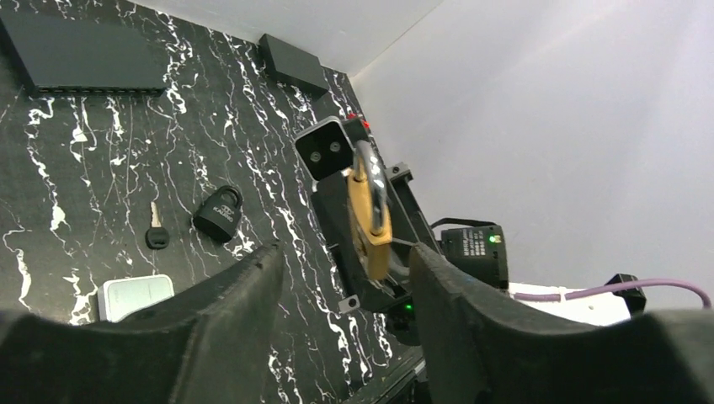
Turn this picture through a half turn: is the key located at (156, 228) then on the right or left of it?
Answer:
right
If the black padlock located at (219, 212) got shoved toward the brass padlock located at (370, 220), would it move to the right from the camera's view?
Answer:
yes
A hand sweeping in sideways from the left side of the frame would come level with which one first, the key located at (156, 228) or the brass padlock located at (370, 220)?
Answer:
the key
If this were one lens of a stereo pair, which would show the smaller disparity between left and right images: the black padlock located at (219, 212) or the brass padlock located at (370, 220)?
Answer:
the black padlock
